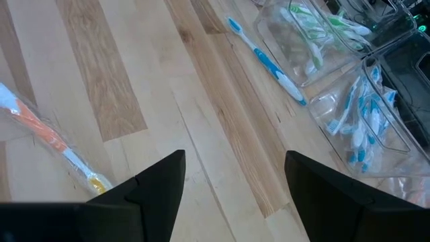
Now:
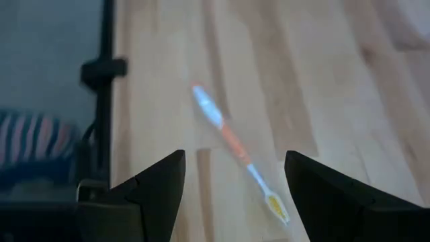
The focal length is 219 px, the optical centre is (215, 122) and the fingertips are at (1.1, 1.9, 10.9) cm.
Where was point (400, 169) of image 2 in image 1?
[217, 130]
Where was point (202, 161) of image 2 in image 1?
out of view
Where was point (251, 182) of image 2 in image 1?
[68, 167]
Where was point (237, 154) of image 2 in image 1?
[46, 141]
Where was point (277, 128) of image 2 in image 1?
[100, 107]
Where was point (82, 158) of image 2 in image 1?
out of view
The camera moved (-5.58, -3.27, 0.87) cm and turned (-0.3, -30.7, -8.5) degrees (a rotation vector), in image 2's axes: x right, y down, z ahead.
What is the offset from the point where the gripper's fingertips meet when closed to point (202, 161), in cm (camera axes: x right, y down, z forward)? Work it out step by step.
In image 1: out of view, so can't triangulate
Estimated depth ≈ 23.9 cm
Right of the camera = (x − centre x) × depth ÷ focal length = (202 − 215) × 23.9 ÷ 219 = -1.4 cm
Down from the camera = (y − centre y) × depth ÷ focal length = (161 − 122) × 23.9 ÷ 219 = 4.3 cm
From the fingertips = (right, down, depth) − fingertips = (-1.4, 4.3, 23.9) − (1.1, 1.9, 10.9) = (-2.5, 2.4, 13.0) cm
Between the fingers? no
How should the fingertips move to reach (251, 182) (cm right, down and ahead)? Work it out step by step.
In image 1: (68, 167)
Lens distortion: small
Corrected for the turn = (68, 167) rotated by (0.3, 30.7, 8.5) degrees = (199, 148)
Shift in x = 199 − 251 = -52 px
Pixels from centre = 199 − 215 = -16 px
Depth = (focal length × move right − pixels from centre × move ahead) ÷ shift = (219 × (-5.58) − (-16) × 0.87) ÷ (-52) = (-1222.02 − (-13.92)) ÷ (-52) = -1208.1 ÷ (-52) = 23.2 cm
Right of the camera = (x − centre x) × depth ÷ focal length = (251 − 215) × 23.2 ÷ 219 = 3.8 cm
Down from the camera = (y − centre y) × depth ÷ focal length = (182 − 122) × 23.2 ÷ 219 = 6.4 cm
From the fingertips = (right, down, depth) − fingertips = (3.8, 6.4, 23.2) − (1.1, 1.9, 10.9) = (2.7, 4.5, 12.3) cm
Between the fingers? no
